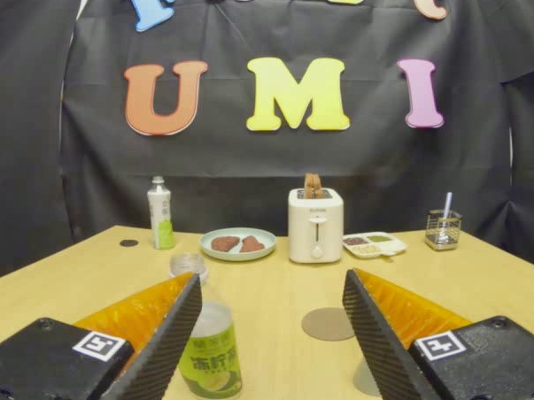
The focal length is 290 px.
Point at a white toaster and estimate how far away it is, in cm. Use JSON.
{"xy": [313, 213], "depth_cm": 58.7}
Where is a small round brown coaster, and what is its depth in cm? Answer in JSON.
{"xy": [325, 324], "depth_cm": 35.3}
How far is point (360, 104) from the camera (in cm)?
92.5
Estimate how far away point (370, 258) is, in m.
0.606
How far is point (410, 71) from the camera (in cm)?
92.7
